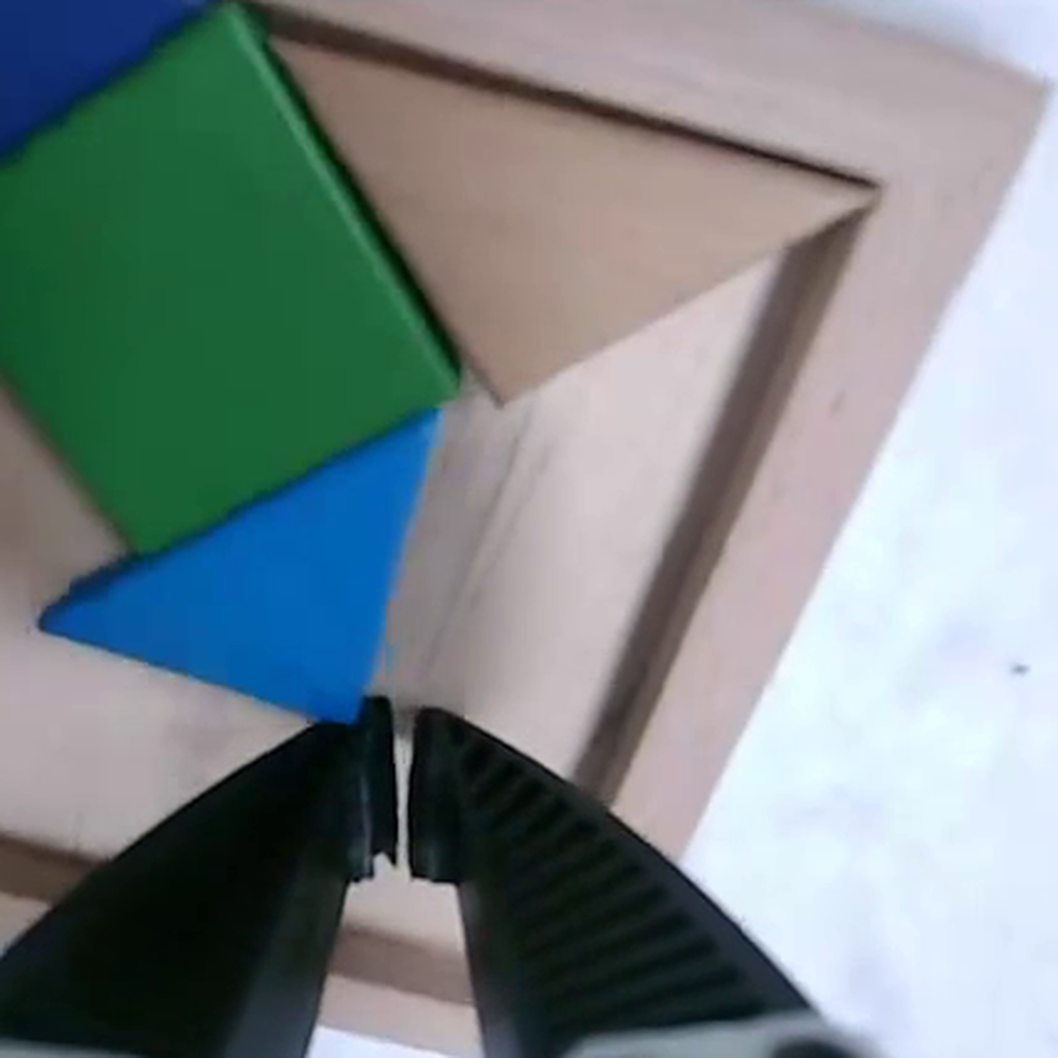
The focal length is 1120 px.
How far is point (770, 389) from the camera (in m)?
0.105
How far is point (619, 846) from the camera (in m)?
0.101
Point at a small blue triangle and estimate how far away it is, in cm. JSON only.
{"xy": [265, 594], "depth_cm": 11.5}
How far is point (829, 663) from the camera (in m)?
0.120
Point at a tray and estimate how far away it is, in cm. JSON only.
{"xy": [797, 542], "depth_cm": 10.7}
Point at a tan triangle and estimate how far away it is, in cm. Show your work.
Position in the image: (550, 208)
Edge pixels: (496, 390), (578, 110)
Apparent size = sqrt((578 - 496)^2 + (390 - 110)^2) = 292 px
Actual size ≈ 2.4 cm
Distance from the camera = focal length * actual size / apparent size = 1120 * 2.4 / 292 = 9.2 cm
